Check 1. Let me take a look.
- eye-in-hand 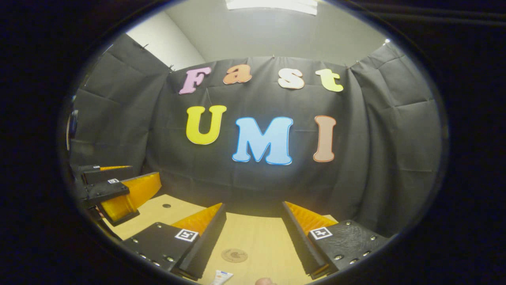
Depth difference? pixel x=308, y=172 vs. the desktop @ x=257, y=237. 21.6 centimetres.
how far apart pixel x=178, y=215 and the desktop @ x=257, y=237 40.3 centimetres.
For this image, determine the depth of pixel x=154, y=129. 82.8 centimetres.
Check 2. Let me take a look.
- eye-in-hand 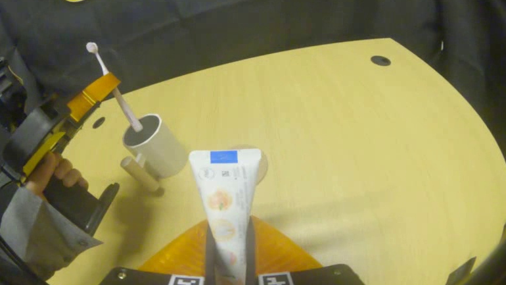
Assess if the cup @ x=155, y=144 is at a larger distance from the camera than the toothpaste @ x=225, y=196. Yes.
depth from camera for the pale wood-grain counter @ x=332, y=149 32.0 centimetres.
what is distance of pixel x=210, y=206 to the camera 11.3 centimetres.
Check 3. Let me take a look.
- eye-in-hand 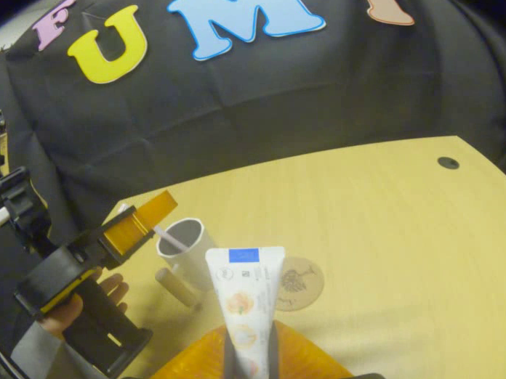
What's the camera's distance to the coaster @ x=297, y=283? 28.6 centimetres.
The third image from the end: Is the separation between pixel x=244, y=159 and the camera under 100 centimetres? Yes.
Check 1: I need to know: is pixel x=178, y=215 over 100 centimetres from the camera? No.
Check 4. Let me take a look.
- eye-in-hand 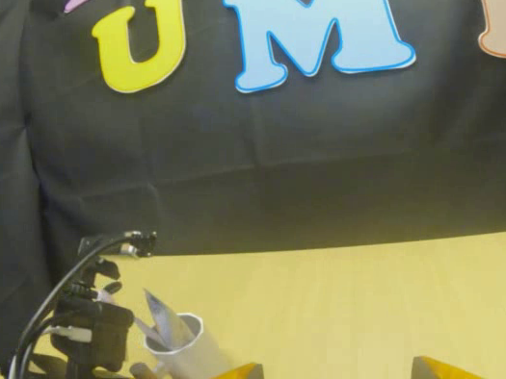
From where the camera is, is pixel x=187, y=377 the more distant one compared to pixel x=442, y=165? No.
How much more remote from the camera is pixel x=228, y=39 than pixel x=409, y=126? 9.7 centimetres.
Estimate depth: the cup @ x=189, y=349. 27.7 centimetres.
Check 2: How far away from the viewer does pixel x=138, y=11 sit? 45.1 centimetres.
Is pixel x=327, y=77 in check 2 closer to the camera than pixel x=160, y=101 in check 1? Yes.
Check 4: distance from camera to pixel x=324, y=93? 53.6 centimetres.
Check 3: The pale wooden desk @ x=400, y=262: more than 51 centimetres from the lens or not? No.
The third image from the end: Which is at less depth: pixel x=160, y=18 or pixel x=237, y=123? Pixel x=237, y=123.
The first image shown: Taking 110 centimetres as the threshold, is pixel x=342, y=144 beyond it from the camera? No.
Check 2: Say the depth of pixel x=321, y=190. 27.9 centimetres.
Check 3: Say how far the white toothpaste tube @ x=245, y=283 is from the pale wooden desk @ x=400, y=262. 27.1 centimetres.
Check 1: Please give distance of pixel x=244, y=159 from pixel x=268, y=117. 31.5 centimetres.
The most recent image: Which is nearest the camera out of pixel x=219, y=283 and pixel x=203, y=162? Pixel x=219, y=283.
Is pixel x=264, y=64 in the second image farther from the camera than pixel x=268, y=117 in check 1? No.
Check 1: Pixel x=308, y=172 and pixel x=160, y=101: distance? 133.4 centimetres.
